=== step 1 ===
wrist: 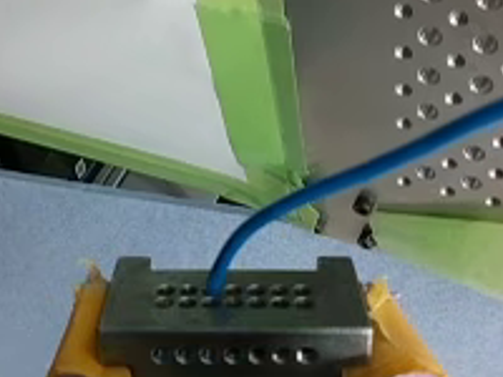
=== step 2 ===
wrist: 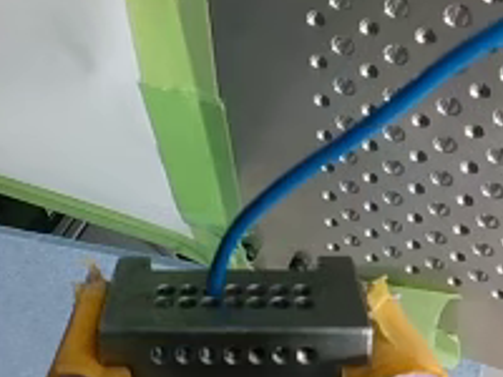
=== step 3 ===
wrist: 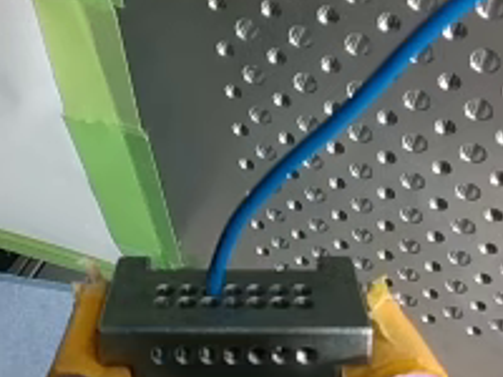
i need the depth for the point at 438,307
~13.9 inches
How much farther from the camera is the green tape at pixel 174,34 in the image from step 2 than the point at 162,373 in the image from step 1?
8.1 inches
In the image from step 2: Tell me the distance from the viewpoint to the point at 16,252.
~20.3 inches
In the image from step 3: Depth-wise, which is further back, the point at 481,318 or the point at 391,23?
The point at 481,318
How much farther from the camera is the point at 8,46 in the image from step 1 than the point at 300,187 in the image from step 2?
2.6 inches
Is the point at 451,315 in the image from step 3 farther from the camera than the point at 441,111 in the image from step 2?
Yes
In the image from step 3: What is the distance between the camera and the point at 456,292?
~13.4 inches
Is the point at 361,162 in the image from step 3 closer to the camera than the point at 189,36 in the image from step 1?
Yes
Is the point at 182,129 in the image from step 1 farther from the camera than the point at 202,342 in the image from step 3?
Yes
